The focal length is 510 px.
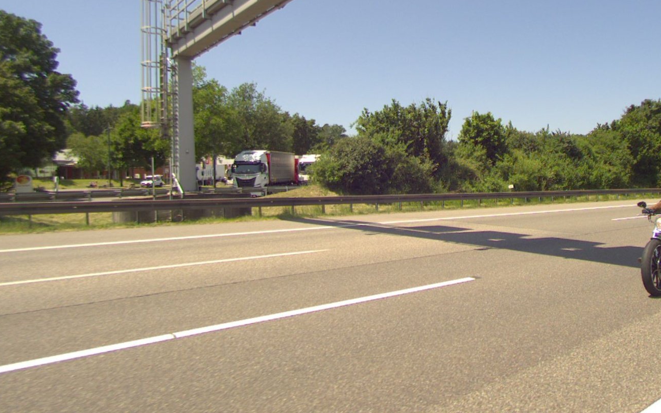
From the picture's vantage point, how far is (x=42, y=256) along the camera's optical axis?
9.98m

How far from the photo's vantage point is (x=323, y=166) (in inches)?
1122

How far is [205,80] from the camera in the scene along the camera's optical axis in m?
43.5

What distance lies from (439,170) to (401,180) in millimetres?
3970

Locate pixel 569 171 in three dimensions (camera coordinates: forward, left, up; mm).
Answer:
(38894, -19250, 2667)

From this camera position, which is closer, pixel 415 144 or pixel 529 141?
pixel 415 144

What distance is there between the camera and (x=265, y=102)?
177 feet

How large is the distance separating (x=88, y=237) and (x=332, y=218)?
7.79 meters

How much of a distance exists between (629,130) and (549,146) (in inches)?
478

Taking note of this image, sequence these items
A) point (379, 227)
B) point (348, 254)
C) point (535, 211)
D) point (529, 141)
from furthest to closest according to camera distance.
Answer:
1. point (529, 141)
2. point (535, 211)
3. point (379, 227)
4. point (348, 254)

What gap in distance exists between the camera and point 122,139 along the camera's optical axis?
58.5 metres

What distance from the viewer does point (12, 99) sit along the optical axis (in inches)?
1879

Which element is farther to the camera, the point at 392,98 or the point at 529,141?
the point at 529,141

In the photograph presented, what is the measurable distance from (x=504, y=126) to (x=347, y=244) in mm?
30370

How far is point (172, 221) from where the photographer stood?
57.7 feet

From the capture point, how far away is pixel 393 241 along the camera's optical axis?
11.3 meters

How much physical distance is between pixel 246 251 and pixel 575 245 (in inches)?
271

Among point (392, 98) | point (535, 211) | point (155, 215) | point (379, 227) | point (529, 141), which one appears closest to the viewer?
point (379, 227)

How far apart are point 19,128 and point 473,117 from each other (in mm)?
36649

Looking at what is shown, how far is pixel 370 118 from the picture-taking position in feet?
102

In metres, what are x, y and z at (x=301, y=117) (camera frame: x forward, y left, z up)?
(72.13, 4.03, 12.16)

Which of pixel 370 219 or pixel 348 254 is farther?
pixel 370 219

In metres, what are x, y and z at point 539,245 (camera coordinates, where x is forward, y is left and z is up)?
(10.52, -4.48, -0.81)
